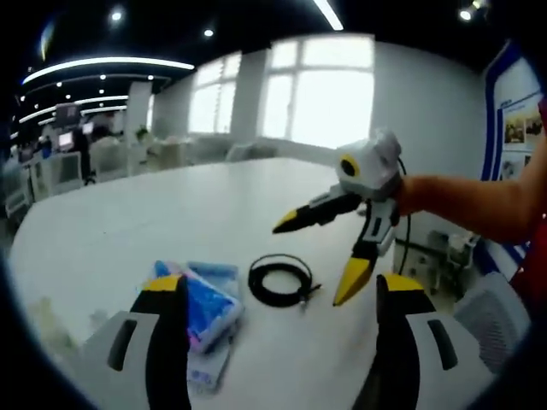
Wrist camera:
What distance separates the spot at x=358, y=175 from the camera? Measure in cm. Around 19.2 cm.
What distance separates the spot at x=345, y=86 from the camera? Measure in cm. Around 193.7 cm.
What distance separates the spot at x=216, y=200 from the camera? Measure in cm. Around 61.1 cm.
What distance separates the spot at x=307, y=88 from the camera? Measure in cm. Around 222.5 cm.
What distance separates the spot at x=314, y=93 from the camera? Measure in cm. Around 218.6 cm.
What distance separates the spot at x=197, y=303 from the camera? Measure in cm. Around 18.1 cm.
